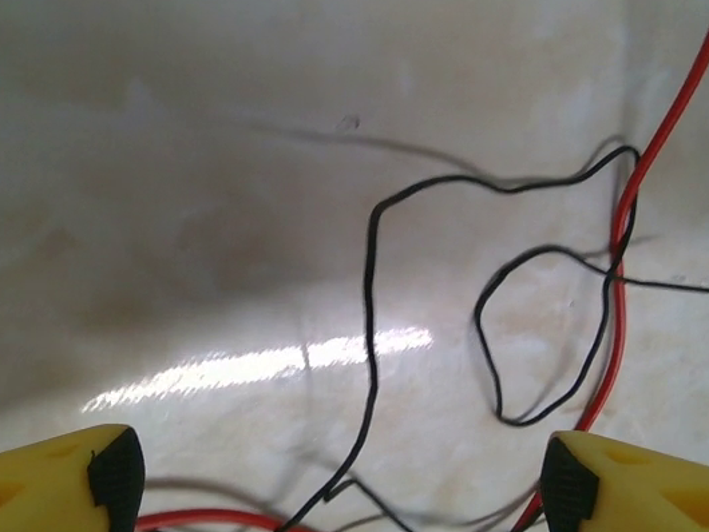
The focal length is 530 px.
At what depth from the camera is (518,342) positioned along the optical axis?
15.8 centimetres

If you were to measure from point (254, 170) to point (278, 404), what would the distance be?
57 mm

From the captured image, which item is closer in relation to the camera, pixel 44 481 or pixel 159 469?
pixel 44 481

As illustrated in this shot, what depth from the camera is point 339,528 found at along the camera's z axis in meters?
0.146

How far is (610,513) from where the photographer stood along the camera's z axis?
0.074m

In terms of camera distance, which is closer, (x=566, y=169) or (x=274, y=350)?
(x=274, y=350)

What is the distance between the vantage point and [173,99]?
0.331 ft

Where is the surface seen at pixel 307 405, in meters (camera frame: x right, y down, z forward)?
(-0.012, 0.035, 0.131)

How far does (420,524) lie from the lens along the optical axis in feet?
0.524

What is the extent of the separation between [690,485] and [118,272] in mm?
103

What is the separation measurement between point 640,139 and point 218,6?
0.417ft

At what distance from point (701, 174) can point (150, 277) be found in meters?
0.174

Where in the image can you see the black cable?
[371, 312]

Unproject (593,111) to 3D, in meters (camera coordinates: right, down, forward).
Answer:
(0.067, -0.043, 0.148)

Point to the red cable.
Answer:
(618, 338)

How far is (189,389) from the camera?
117 mm

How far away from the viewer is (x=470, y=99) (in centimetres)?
13.0

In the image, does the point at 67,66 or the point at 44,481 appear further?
the point at 67,66

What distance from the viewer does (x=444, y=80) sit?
0.126 metres
